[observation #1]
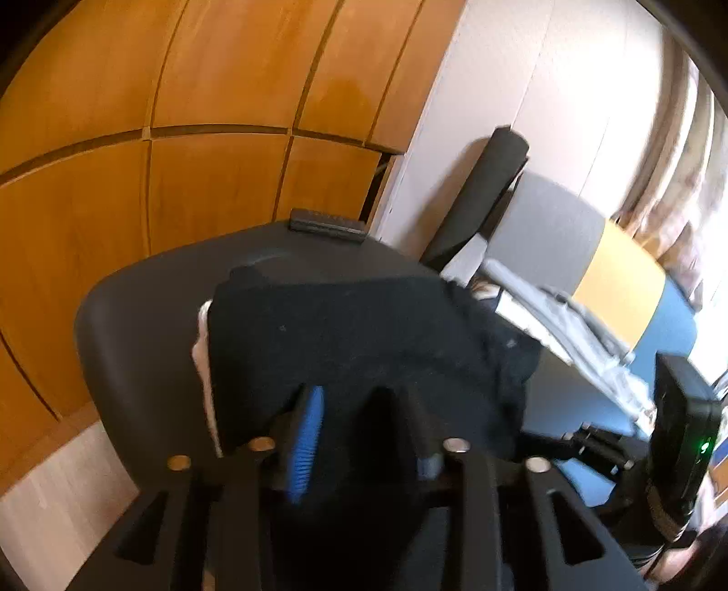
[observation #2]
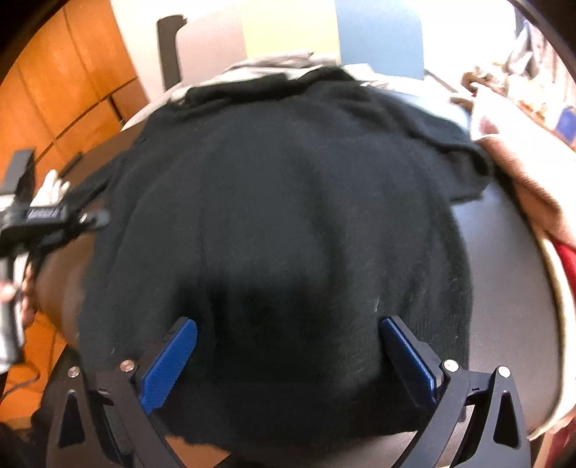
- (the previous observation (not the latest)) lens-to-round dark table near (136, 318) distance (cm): 23.8
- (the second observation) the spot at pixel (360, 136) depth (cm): 21.3
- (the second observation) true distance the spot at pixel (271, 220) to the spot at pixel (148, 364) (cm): 12.4
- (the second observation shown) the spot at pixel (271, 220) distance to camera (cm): 16.2
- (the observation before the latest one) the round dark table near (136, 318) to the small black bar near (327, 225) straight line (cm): 37.8
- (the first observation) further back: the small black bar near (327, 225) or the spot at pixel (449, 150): spot at pixel (449, 150)
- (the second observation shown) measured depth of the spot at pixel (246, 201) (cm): 17.5
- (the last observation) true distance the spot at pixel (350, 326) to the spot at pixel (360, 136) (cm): 19.8
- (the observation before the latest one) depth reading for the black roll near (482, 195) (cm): 91.2
